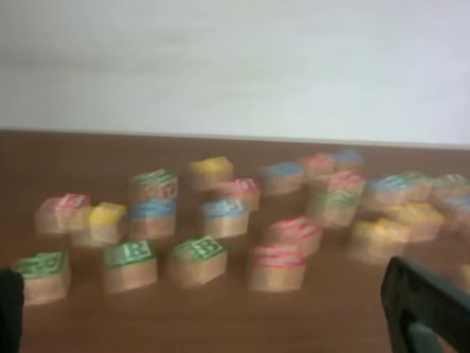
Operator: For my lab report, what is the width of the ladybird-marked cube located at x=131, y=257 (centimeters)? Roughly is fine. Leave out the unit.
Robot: 5
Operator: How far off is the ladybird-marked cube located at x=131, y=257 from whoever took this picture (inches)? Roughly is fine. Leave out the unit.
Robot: 13
